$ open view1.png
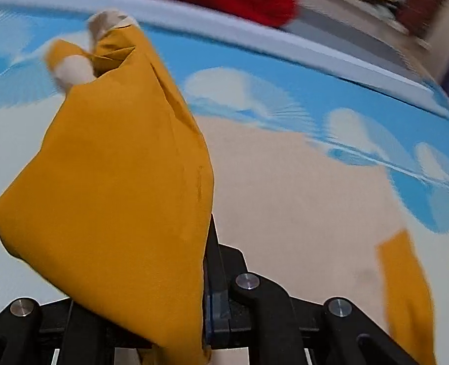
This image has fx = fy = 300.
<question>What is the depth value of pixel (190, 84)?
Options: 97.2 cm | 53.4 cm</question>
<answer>53.4 cm</answer>
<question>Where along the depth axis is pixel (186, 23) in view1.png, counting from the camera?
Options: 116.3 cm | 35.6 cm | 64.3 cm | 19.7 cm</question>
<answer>64.3 cm</answer>
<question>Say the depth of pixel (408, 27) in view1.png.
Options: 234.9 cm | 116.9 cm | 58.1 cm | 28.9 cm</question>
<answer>116.9 cm</answer>
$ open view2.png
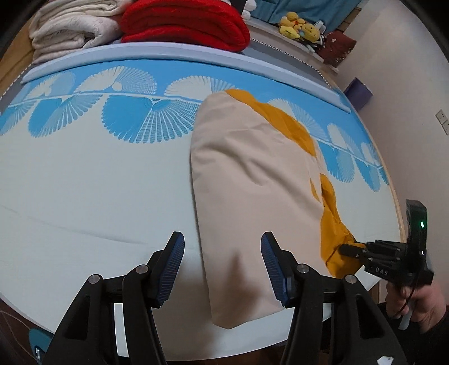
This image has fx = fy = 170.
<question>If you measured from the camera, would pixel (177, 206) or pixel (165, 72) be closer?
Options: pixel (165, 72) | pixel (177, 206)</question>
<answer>pixel (177, 206)</answer>
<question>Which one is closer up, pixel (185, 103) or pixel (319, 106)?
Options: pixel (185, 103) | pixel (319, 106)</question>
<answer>pixel (185, 103)</answer>
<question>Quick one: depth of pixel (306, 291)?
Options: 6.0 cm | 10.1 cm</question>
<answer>6.0 cm</answer>
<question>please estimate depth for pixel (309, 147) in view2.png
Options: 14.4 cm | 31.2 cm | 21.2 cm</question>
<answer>31.2 cm</answer>
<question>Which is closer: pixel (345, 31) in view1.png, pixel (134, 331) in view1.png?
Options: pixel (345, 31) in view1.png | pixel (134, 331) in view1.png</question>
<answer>pixel (134, 331) in view1.png</answer>
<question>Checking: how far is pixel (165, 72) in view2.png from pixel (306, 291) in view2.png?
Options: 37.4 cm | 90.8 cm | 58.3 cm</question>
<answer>58.3 cm</answer>
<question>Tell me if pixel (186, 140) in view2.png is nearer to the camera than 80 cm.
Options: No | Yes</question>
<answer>Yes</answer>
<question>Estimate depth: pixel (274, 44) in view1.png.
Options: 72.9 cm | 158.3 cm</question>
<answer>72.9 cm</answer>
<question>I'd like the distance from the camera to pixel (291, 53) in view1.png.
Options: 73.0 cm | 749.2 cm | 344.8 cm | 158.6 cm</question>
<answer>73.0 cm</answer>
